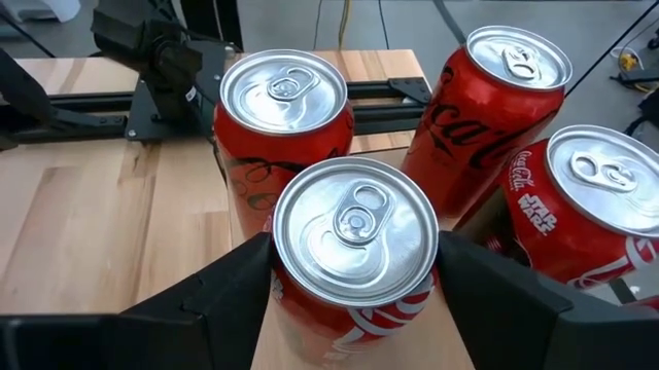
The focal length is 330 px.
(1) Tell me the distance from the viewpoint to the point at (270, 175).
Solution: Approx. 14.2cm.
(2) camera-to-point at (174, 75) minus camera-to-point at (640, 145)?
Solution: Approx. 25.1cm.
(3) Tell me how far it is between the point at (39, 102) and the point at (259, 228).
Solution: Approx. 14.7cm.
